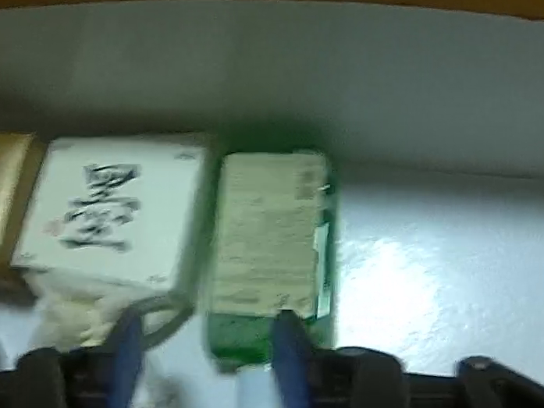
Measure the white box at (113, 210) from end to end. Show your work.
True size ≈ 5.9 cm
Opposite edges: (98, 279), (130, 138)
Size in pixels = √((130 − 98)² + (279 − 138)²) = 145 px
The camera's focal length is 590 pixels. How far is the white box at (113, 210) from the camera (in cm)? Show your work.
Distance from the camera = focal length × true size ÷ size in pixels = 590 × 5.9 ÷ 145 = 24.0 cm
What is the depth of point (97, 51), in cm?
19.7
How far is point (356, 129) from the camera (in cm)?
21.2
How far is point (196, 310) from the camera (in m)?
0.228
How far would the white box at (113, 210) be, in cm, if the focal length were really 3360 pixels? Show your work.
Distance from the camera = focal length × true size ÷ size in pixels = 3360 × 5.9 ÷ 145 = 136.7 cm
